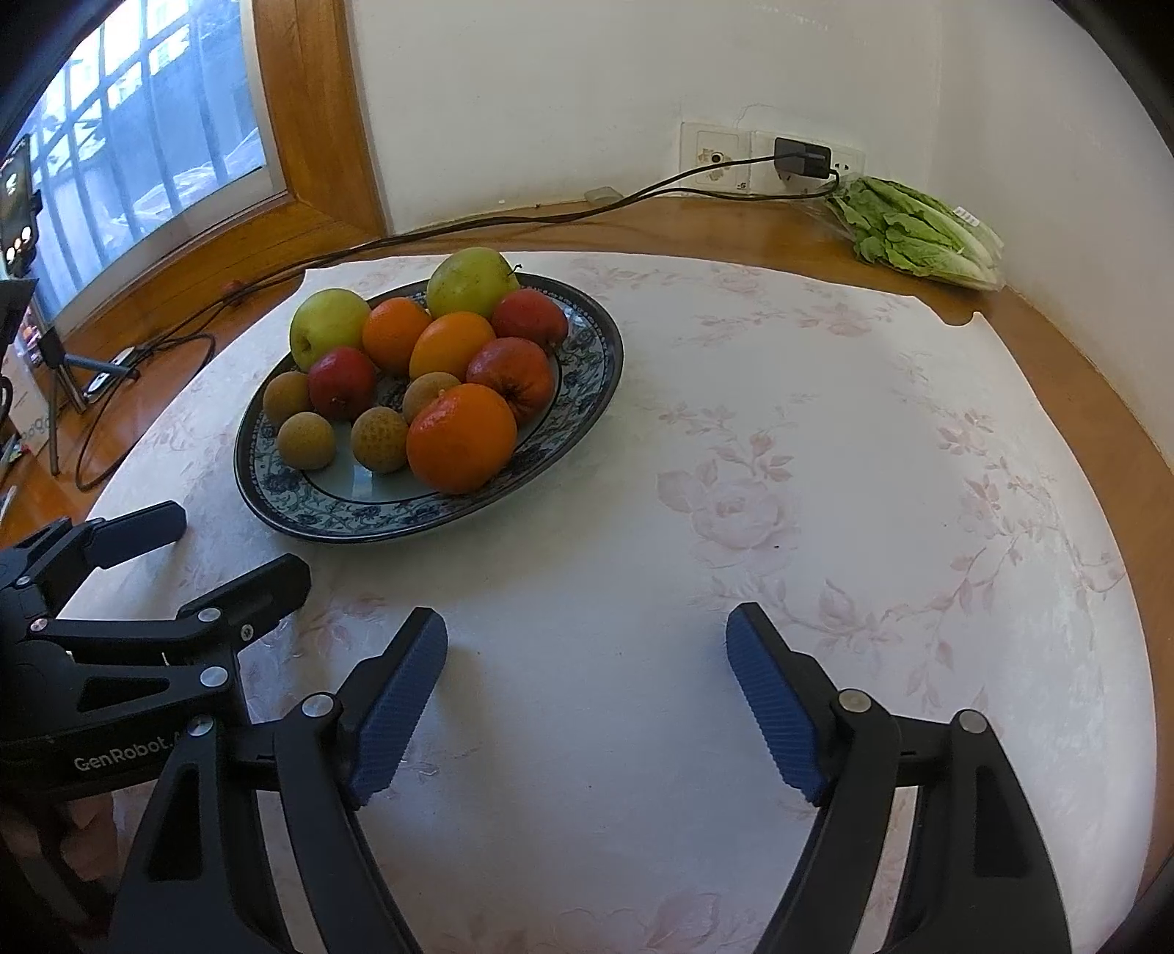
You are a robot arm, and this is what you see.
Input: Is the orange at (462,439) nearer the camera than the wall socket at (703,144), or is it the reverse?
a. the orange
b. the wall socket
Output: a
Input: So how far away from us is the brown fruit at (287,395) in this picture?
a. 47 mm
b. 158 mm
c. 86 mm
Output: b
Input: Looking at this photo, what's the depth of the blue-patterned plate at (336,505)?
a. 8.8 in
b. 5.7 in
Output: b
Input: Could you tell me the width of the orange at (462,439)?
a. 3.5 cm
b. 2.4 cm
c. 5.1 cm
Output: a
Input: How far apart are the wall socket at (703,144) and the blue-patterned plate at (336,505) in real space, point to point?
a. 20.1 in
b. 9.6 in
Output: a
